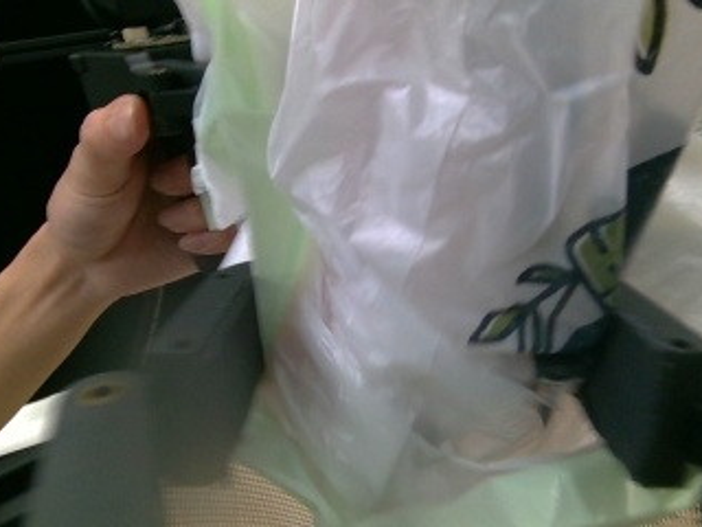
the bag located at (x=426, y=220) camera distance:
7cm
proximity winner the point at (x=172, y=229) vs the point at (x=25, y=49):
the point at (x=172, y=229)
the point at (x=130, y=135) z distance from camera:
17cm
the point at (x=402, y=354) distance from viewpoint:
8cm
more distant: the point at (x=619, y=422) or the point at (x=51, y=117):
the point at (x=51, y=117)
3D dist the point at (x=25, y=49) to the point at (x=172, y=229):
103cm
